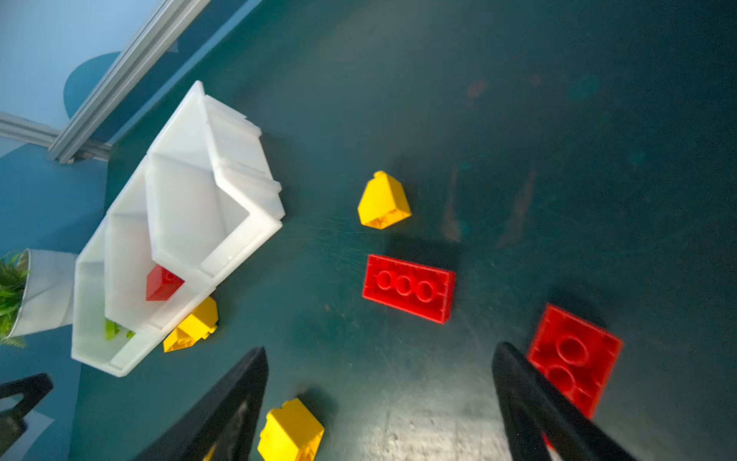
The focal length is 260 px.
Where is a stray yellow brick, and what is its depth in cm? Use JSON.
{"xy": [198, 325], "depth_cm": 31.1}
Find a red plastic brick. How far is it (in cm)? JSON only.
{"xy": [413, 287], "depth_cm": 18.7}
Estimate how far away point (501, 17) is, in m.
0.20
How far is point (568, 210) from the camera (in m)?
0.17
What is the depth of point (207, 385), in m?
0.32
